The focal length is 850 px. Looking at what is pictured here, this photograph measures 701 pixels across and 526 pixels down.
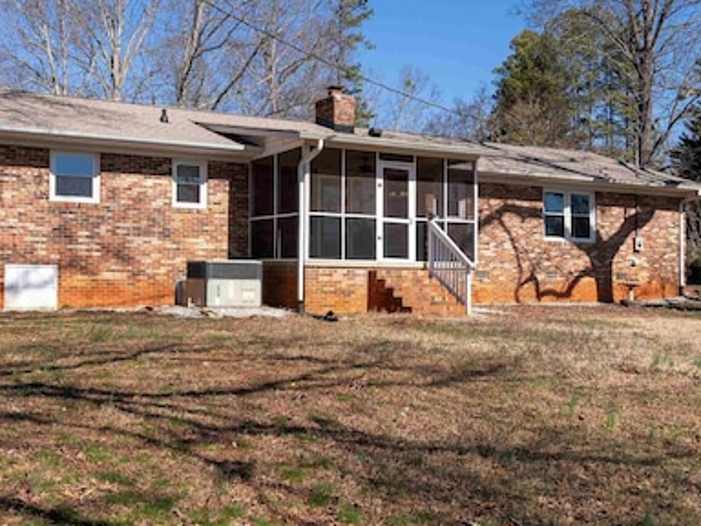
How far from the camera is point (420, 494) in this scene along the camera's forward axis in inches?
193

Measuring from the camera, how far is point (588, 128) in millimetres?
40295

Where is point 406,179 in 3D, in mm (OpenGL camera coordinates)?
(1027, 1535, -15704)

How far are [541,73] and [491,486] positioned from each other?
37.7 meters

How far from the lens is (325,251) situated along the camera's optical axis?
1448 centimetres

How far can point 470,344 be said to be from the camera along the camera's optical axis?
1017 cm

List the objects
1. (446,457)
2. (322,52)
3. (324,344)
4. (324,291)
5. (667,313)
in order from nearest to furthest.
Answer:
(446,457), (324,344), (324,291), (667,313), (322,52)

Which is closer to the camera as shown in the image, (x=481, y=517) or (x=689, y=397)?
(x=481, y=517)

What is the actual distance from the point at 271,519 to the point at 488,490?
136cm

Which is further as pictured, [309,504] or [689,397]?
[689,397]

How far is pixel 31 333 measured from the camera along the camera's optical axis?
32.2 ft

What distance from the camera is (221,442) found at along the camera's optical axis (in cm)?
552

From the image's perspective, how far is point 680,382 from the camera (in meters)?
8.14

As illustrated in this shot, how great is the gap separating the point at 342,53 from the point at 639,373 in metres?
31.4

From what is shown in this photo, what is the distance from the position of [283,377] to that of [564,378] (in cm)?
266

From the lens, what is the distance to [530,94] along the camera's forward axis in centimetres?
3930

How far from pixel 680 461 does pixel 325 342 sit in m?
4.85

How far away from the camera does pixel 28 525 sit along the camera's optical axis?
4106 mm

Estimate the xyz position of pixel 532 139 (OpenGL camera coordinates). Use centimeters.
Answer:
(792, 537, -3717)

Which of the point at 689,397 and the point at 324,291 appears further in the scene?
the point at 324,291

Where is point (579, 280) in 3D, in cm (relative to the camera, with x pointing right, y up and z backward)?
(535, -40, -1994)

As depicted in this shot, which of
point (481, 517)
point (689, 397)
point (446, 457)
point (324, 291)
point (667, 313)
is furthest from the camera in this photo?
point (667, 313)

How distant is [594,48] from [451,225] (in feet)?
55.0
